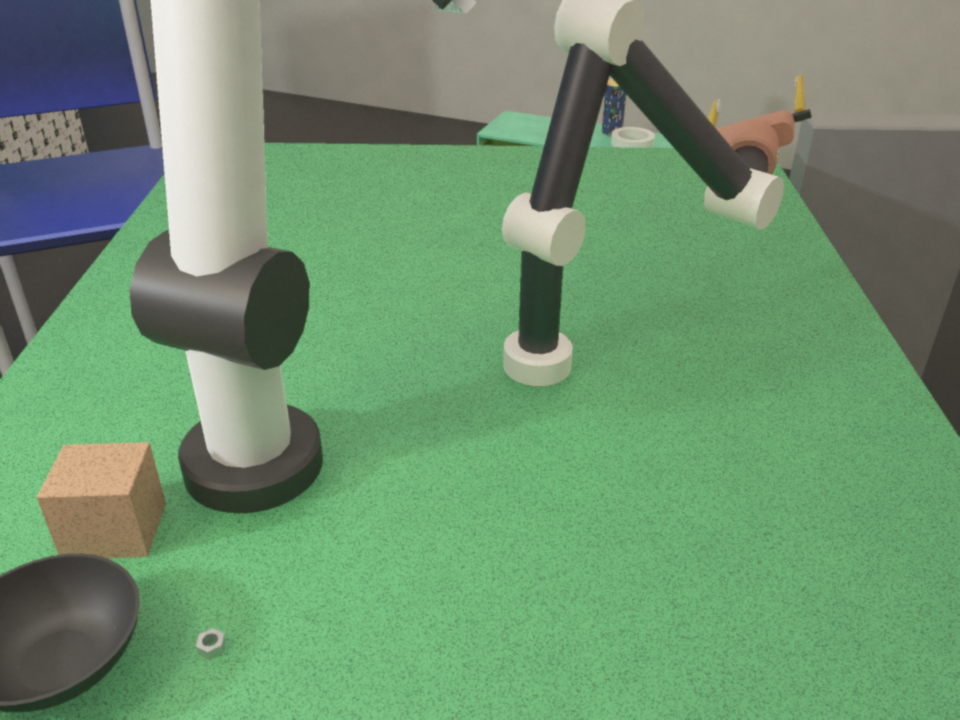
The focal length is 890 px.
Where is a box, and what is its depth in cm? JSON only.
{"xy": [103, 500], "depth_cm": 72.7}
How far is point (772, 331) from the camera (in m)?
1.068
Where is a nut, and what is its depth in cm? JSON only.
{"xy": [209, 638], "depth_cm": 69.1}
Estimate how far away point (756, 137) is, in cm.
99.3
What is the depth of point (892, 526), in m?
0.800
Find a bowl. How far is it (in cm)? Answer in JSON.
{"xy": [62, 628], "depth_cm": 69.9}
